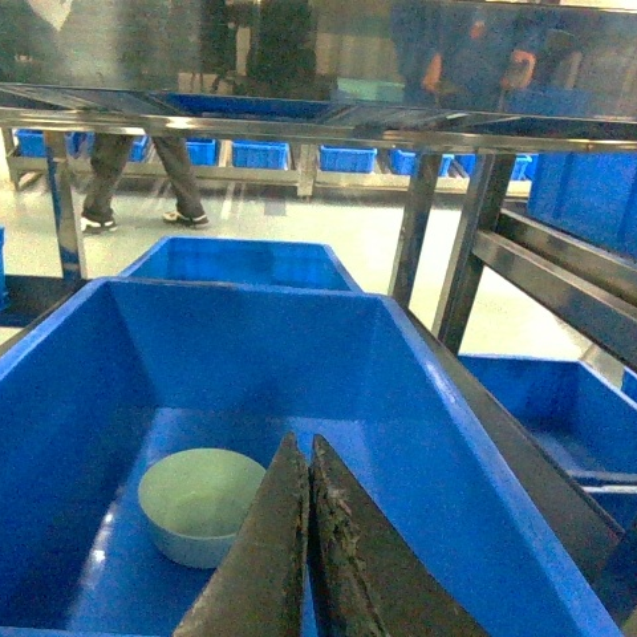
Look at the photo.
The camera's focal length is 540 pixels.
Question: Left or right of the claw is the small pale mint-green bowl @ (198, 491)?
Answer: left

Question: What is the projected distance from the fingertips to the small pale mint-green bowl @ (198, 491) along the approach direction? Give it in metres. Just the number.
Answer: 0.297

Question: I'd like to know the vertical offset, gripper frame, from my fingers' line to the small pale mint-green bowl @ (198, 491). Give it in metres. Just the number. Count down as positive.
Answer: 0.326

